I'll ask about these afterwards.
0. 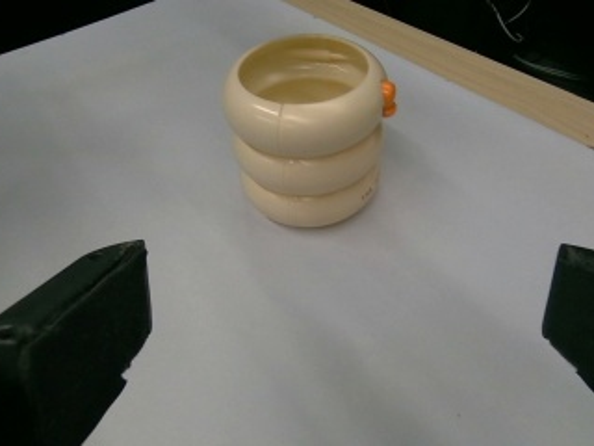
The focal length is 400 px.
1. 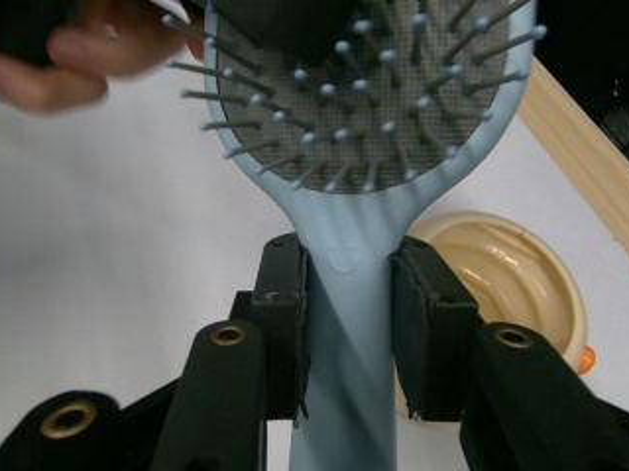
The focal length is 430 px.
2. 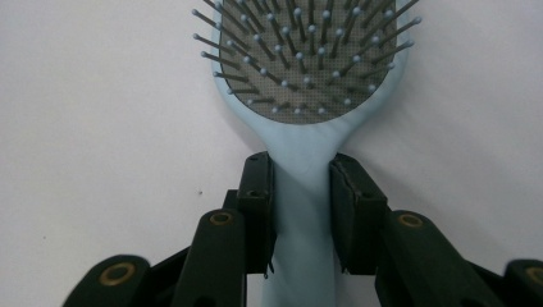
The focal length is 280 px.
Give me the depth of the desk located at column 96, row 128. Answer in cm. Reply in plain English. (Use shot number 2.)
The depth is 12.8cm.

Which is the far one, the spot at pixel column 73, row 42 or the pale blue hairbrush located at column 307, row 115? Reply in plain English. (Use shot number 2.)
The more distant is the spot at pixel column 73, row 42.

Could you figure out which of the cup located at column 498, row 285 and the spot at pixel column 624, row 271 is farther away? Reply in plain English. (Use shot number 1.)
I think the spot at pixel column 624, row 271.

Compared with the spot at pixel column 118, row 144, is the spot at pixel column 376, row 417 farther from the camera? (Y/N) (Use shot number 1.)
N

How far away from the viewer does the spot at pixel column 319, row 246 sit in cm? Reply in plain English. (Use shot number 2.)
The spot at pixel column 319, row 246 sits about 8.2cm away.

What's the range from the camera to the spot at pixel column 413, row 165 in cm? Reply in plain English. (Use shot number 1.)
Approximately 8.6cm.

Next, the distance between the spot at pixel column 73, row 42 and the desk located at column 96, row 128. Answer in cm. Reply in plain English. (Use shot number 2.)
Roughly 4.5cm.

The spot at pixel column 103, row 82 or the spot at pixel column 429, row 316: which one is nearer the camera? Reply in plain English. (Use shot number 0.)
Pretty sure it's the spot at pixel column 429, row 316.

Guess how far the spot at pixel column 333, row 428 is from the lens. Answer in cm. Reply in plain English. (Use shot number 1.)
Estimated at 8.5cm.

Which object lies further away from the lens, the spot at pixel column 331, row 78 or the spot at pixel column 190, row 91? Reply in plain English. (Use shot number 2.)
Looks like the spot at pixel column 190, row 91.

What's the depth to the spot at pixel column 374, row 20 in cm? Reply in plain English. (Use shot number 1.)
Roughly 8.2cm from the viewpoint.

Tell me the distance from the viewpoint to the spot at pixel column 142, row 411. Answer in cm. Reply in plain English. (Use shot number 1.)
Roughly 6.2cm from the viewpoint.

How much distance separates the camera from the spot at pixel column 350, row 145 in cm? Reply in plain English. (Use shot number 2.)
About 10.9cm from the camera.

